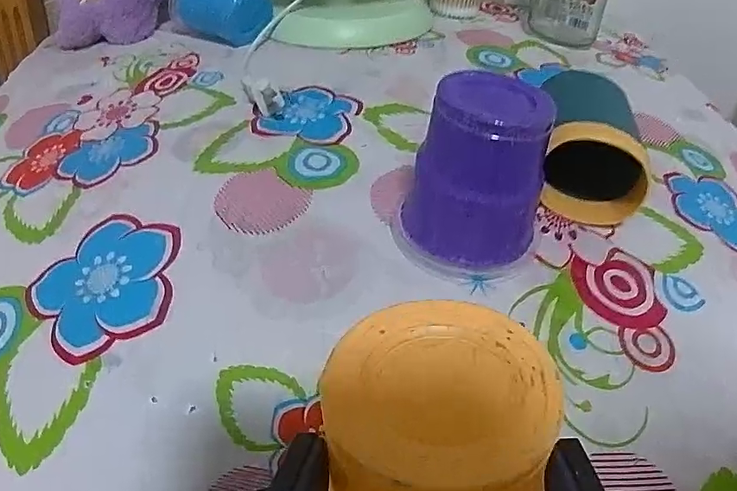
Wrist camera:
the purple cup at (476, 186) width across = 5.7cm
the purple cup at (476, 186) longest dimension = 9.1cm
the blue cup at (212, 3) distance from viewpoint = 37.8cm
